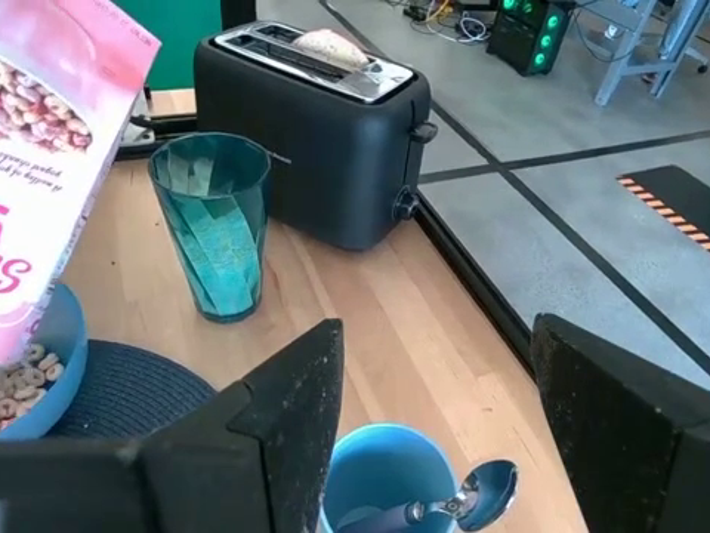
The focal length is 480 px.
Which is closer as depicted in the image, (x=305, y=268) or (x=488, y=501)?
(x=488, y=501)

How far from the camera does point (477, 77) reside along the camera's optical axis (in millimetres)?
3081

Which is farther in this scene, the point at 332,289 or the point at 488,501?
the point at 332,289

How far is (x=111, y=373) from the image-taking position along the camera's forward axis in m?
0.408

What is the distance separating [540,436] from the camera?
15.70 inches

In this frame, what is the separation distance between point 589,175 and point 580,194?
21.6cm

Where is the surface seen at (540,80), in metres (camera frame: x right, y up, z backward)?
(1.251, 1.249, -3.133)

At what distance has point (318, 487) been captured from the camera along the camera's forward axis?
0.086 metres

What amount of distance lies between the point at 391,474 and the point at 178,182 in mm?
278

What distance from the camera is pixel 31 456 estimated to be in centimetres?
3.6

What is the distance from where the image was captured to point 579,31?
3.312 m

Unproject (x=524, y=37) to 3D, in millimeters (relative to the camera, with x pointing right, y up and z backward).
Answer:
(1140, 1535, -3129)

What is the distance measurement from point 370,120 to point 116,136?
0.206 meters

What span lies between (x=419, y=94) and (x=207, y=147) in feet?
0.680

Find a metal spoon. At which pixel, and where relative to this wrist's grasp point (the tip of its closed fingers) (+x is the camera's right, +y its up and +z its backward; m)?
[481, 489], offset (0.046, -0.093, -0.128)

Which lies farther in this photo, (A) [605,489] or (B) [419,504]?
(B) [419,504]

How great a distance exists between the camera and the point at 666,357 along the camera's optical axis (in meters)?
1.537

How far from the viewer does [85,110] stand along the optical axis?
363 millimetres
